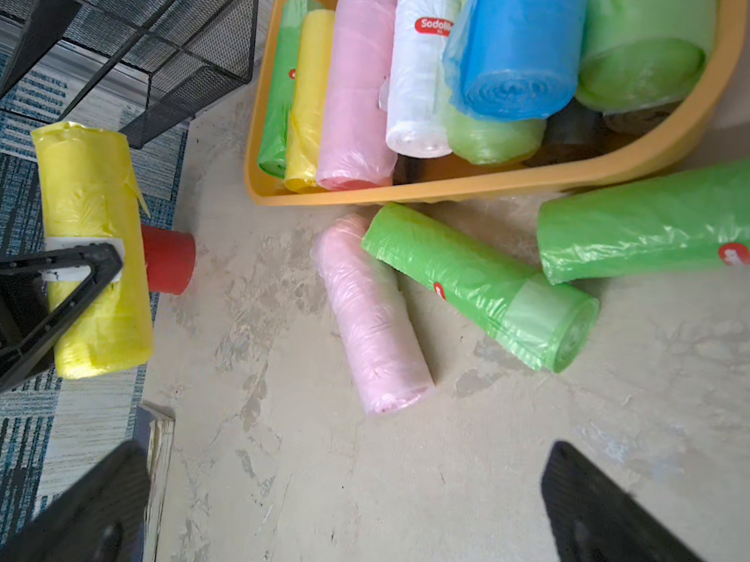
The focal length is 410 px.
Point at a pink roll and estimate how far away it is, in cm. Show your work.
Pixel: (386, 360)
Opposite edges: (338, 324), (404, 301)
Apparent size = sqrt((404 - 338)^2 + (324 - 301)^2) = 70 px
Real size ≈ 5.1 cm
Distance = focal length * real size / apparent size = 410 * 5.1 / 70 = 29.9 cm
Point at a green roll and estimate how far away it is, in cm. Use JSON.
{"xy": [539, 317], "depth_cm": 21.0}
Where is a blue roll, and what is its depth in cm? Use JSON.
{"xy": [527, 7], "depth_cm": 15.8}
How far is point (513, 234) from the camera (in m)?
0.271
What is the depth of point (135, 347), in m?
0.241
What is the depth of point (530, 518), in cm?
23.1
